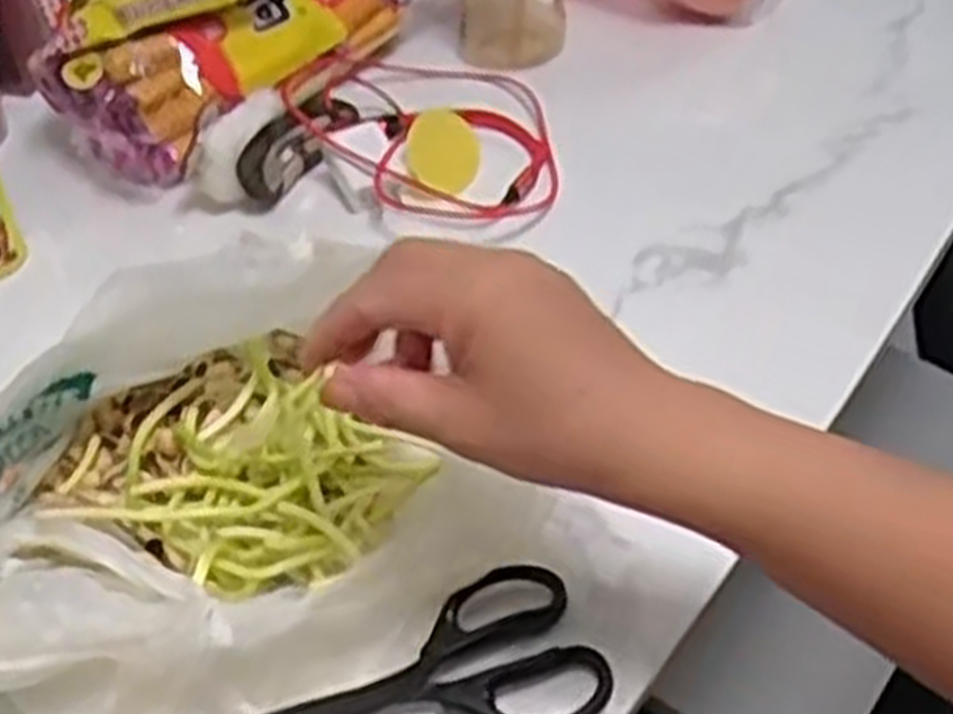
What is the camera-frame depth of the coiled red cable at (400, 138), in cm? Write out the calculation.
Opposite edges: (283, 117), (553, 147)
Actual size across the view ≈ 17.0 cm
Size in the image = sqrt((553 - 283)^2 + (147 - 117)^2) = 272 px
Focal length ≈ 1250 px
Distance from the camera = focal length * actual size / size in the image = 1250 * 17.0 / 272 = 78.1 cm
